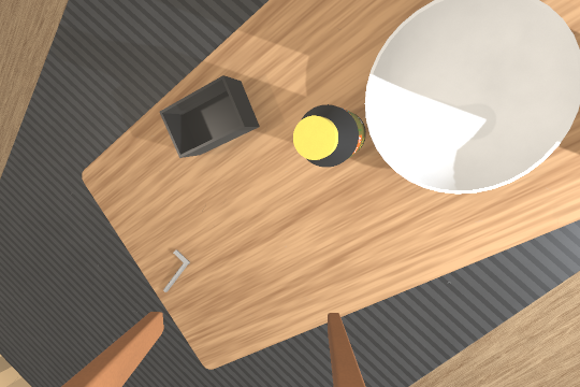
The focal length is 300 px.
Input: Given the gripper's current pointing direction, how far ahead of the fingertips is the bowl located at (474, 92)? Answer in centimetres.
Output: 17.3
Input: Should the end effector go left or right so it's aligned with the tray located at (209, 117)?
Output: left
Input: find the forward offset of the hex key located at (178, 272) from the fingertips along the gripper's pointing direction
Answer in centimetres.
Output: 28.2
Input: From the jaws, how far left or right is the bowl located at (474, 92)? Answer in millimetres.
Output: 188 right
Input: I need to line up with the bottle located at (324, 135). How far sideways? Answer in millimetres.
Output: 40 right
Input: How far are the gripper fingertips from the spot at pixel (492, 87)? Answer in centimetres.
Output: 29.6
